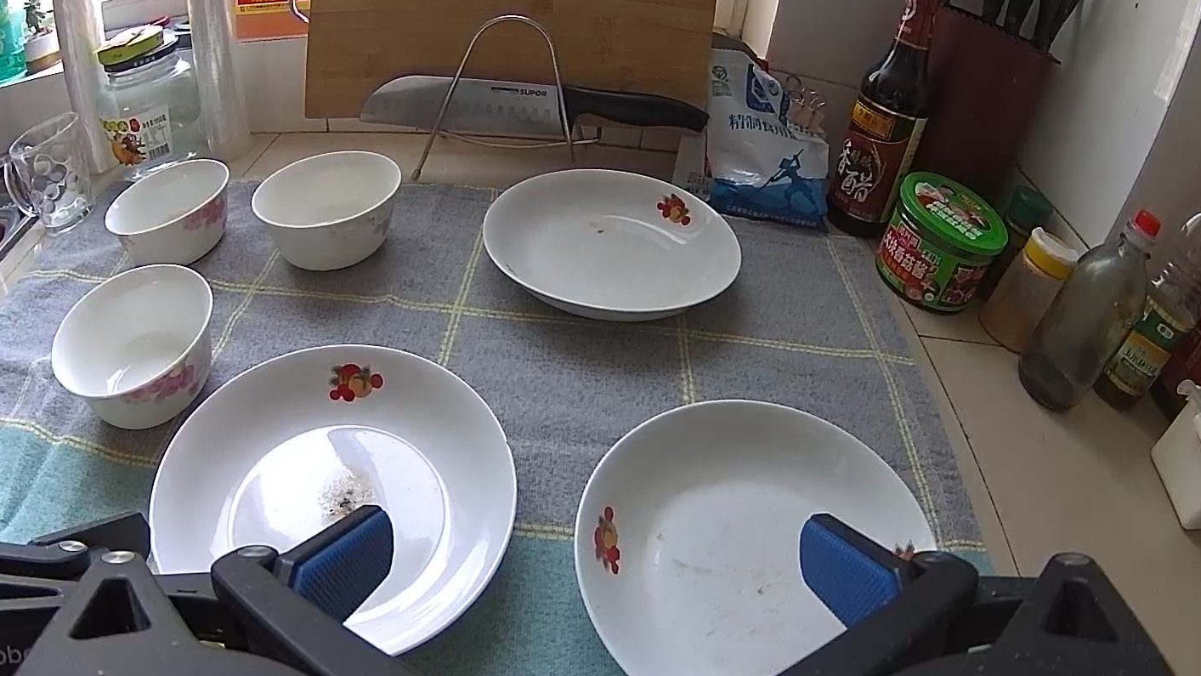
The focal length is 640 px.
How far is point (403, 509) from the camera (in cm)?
29.8
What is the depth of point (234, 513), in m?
0.279
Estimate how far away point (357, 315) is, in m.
0.399
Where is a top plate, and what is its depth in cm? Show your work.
Location: (603, 244)
Edges: (483, 236), (740, 253)
Apparent size = √((740 − 483)² + (253 − 236)²) = 258 px
True size ≈ 18.3 cm
Depth = focal length × true size / apparent size = 640 × 18.3 / 258 = 45.4 cm
